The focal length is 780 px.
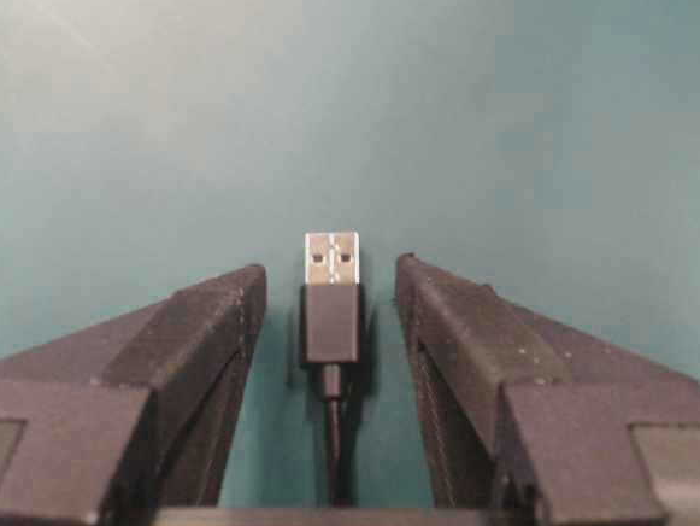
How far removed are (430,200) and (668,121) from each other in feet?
0.172

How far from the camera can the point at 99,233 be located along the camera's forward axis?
177mm

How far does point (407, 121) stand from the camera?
178mm

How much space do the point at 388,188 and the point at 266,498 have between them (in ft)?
0.228

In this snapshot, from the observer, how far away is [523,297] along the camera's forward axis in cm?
15.8

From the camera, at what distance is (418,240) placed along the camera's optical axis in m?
0.165

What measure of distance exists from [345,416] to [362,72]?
0.264ft

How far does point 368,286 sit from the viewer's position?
0.537 ft

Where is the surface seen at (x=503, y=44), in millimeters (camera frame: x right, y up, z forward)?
(35, 50, 179)

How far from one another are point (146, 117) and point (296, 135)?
0.038 metres

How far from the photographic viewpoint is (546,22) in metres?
0.179

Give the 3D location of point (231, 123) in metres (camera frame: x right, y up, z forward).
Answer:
(-0.028, 0.032, 0.183)

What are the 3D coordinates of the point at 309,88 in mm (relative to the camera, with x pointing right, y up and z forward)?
(-10, 41, 184)

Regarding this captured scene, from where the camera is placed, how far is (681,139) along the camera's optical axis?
0.541 ft

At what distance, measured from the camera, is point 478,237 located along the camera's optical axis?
16.4 centimetres

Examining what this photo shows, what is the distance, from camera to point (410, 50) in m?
0.183

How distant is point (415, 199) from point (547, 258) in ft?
0.100

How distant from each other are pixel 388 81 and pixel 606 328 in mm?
74
